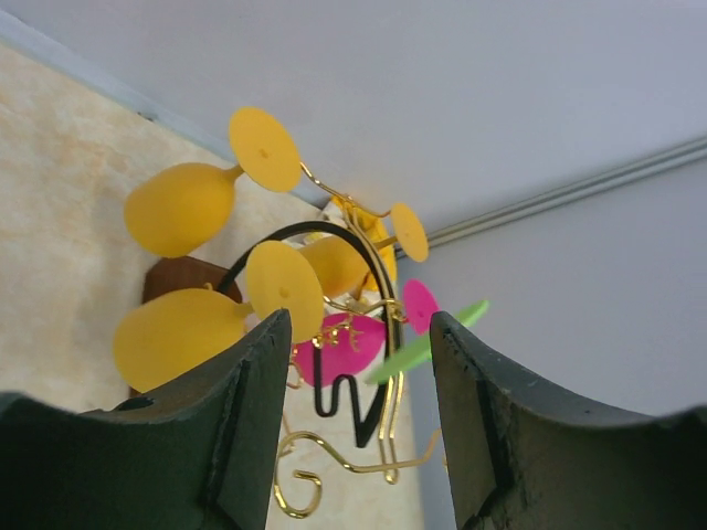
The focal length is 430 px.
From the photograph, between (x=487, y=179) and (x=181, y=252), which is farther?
(x=487, y=179)

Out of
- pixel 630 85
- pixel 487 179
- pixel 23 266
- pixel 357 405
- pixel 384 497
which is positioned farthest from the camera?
pixel 487 179

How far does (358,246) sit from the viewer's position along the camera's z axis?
1.368 ft

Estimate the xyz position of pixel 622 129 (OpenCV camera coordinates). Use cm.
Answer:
(44.2, -22.8, 71.6)

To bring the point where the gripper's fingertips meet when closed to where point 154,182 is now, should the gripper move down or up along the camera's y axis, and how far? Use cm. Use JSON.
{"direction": "up", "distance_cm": 9.6}

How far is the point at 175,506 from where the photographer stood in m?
0.064

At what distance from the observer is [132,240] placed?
1.654 feet

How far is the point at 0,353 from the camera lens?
37.7 centimetres

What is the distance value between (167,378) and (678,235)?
32.76 inches

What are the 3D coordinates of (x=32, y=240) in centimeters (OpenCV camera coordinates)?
(-32.2, -2.5, 42.1)

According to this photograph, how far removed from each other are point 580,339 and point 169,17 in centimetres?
81.5

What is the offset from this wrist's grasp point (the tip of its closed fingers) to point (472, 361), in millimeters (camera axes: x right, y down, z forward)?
(25, 3, -52)

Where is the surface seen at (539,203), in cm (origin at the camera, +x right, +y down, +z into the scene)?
(37.4, -12.8, 89.1)

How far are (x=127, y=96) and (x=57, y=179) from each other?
0.163 m

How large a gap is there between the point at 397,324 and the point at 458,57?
1.249 feet

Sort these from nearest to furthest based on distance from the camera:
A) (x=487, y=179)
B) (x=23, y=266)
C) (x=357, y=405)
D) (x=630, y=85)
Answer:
(x=357, y=405) < (x=23, y=266) < (x=630, y=85) < (x=487, y=179)

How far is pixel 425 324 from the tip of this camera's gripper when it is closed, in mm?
328

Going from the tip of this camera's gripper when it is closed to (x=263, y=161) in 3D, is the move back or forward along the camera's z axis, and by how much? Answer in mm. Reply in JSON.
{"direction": "forward", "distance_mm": 197}

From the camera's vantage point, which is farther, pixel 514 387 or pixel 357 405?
pixel 357 405

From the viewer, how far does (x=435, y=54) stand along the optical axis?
54.9 cm

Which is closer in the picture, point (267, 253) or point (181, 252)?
point (267, 253)

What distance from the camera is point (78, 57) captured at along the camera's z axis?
50.6cm

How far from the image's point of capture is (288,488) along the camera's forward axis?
589 millimetres

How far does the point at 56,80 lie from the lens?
482 mm

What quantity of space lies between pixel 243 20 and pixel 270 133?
0.215 meters

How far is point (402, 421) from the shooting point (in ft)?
2.835

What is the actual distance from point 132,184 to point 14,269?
0.544 feet
